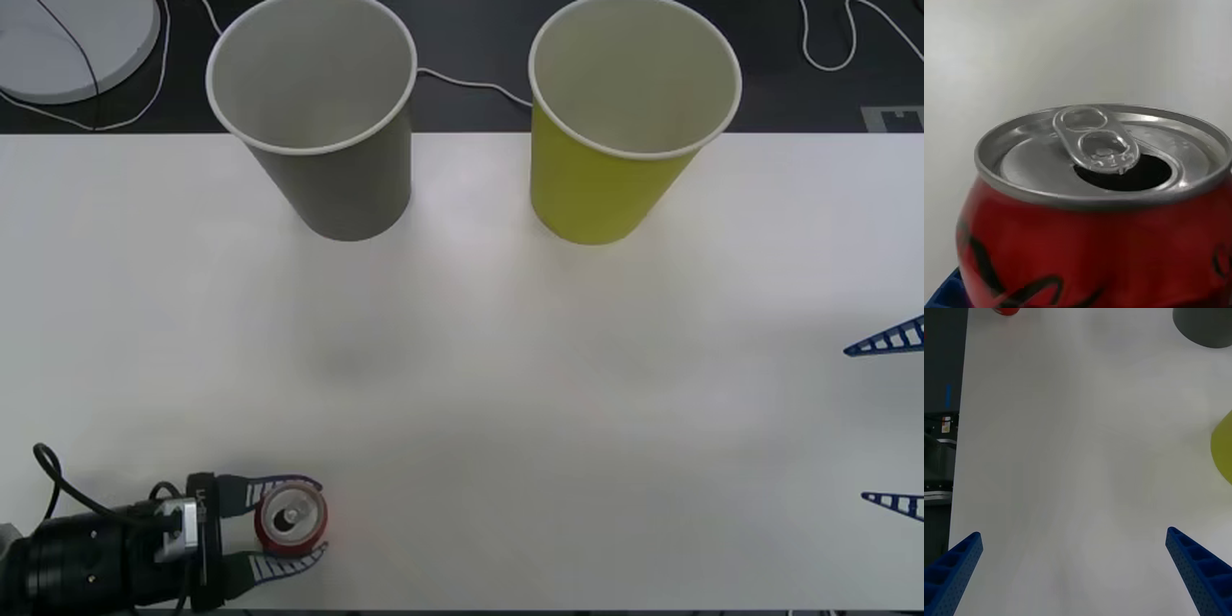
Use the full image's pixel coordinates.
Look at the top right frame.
### Depth reading at the surface at column 940, row 152?
A) 27cm
B) 4cm
C) 15cm
D) 8cm
A

### Tell me the distance from the viewpoint to the surface at column 1135, row 28.
A) 43cm
B) 89cm
A

### I'd like to know which is nearer the camera: the surface at column 934, row 12 or the surface at column 929, row 258.
A) the surface at column 929, row 258
B) the surface at column 934, row 12
A

### So how far is the surface at column 998, row 98 from the surface at column 1135, row 28?
A) 5cm
B) 19cm
C) 8cm
D) 12cm
B

### In this image, is the surface at column 998, row 98 over 76cm away from the camera?
A) No
B) Yes
A

### Give me the depth of the surface at column 1134, row 56.
A) 70cm
B) 38cm
C) 11cm
D) 21cm
B

### How much distance separates the camera from the surface at column 940, row 149?
A) 49cm
B) 27cm
B

